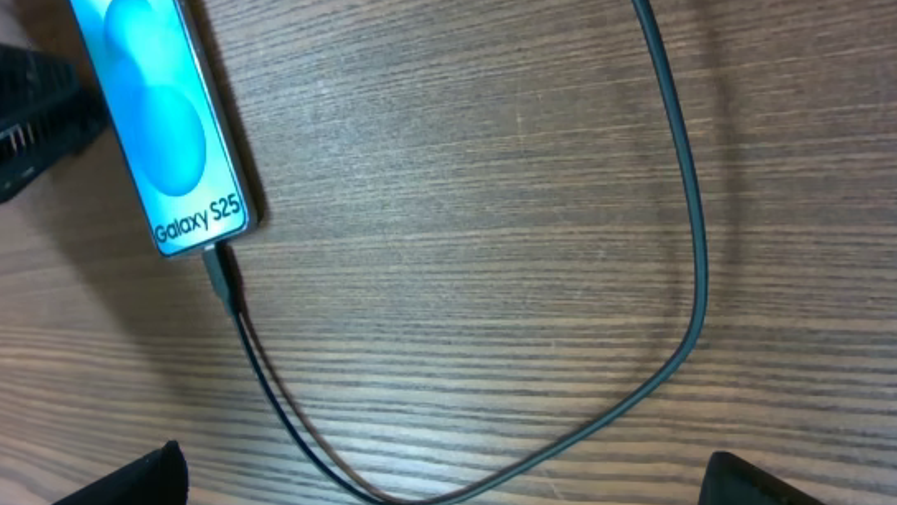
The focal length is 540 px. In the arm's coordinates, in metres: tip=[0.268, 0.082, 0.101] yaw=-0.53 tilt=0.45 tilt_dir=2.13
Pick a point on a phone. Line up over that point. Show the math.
Phone: pixel (136, 20)
Spot straight below the gripper: (567, 311)
Error right in the picture ≈ -0.199 m
Error up in the picture ≈ 0.115 m
Picture right, in the arm's axes = (cos(yaw), sin(yaw)) = (cos(-0.53), sin(-0.53)) = (0.863, -0.506)
Picture up, in the arm's axes = (-sin(yaw), cos(yaw)) = (0.506, 0.863)
Move = error right × picture right + error up × picture up = -0.199 × (0.863, -0.506) + 0.115 × (0.506, 0.863) = (-0.114, 0.200) m
New position = tip + move = (0.268, 0.082) + (-0.114, 0.200) = (0.154, 0.282) m
Distance to move = √((-0.114)² + 0.200²) = 0.230 m
Lined up to begin with (within 0.02 m)? 0.230 ≥ 0.02, so no
